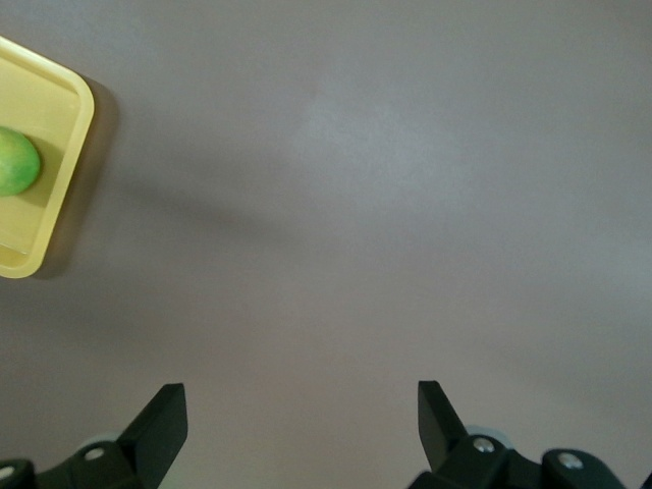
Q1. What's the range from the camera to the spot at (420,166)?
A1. approximately 0.507 meters

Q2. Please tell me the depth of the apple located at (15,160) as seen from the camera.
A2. approximately 0.419 meters

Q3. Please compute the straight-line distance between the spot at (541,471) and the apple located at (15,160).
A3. approximately 0.526 meters

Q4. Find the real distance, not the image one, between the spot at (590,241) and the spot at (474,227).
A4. approximately 0.173 meters

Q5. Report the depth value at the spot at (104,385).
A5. approximately 0.555 meters

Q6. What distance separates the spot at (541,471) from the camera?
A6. approximately 0.099 meters

